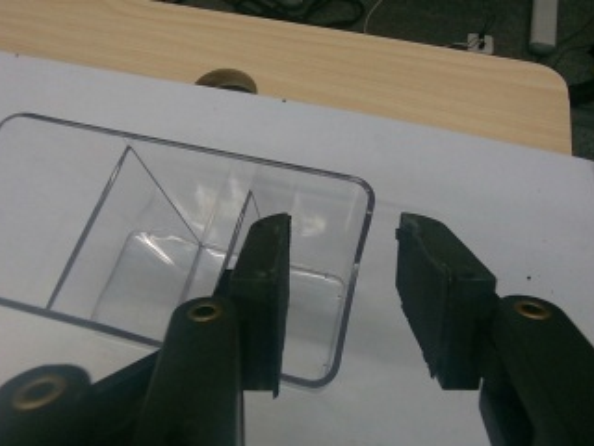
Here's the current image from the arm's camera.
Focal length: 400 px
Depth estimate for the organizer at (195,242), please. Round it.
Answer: Somewhere near 23 centimetres.
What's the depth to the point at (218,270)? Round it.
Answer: About 22 centimetres.
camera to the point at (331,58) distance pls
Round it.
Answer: 31 centimetres, roughly.
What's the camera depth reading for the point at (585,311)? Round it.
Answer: 20 centimetres.
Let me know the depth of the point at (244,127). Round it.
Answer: The point at (244,127) sits about 26 centimetres away.
